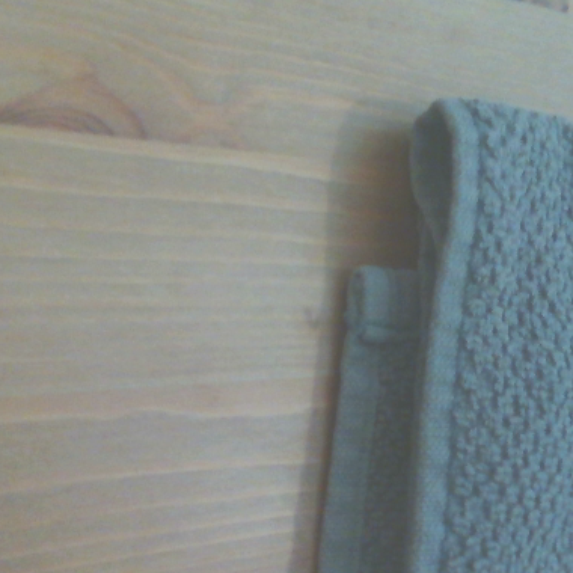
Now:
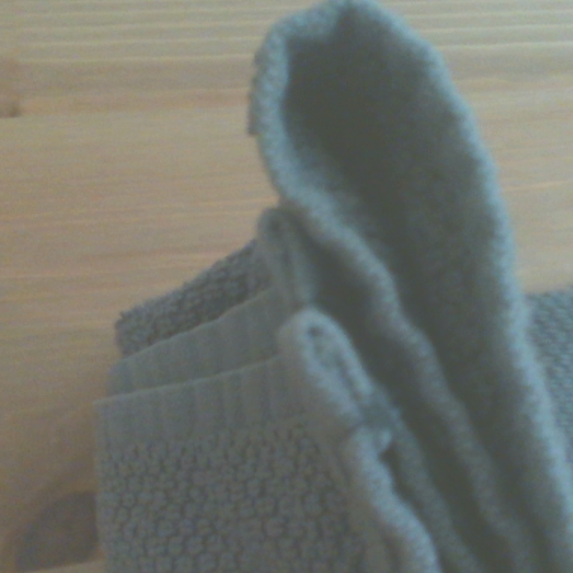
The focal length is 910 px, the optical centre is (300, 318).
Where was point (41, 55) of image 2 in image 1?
out of view
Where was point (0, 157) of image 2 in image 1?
[554, 55]
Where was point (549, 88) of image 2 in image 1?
out of view
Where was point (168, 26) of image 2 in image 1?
out of view
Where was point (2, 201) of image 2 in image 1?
[557, 107]
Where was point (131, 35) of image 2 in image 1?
out of view
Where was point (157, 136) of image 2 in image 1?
out of view
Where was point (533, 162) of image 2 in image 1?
out of view
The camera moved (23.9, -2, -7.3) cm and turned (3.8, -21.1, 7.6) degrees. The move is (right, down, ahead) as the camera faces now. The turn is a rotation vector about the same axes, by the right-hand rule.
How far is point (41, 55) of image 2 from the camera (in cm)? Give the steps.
Match in image 1: out of view, so can't triangulate
Depth by eye ≈ 29.6 cm
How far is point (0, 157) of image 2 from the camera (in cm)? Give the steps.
Match in image 1: (554, 55)
Lens distortion: small
Without the rotation = (554, 55) rotated by (-3.8, 21.1, -7.6) degrees = (923, 16)
Shift in x = 923 - 0 = 923 px
Pixels from centre = 923 - 300 = 623 px
Depth = (focal length * move right - pixels from centre * move ahead) / shift = (910 * 23.9 - 623 * (-7.3)) / 923 = (21749 - (-4547.9)) / 923 = 26296.9 / 923 = 28.5 cm
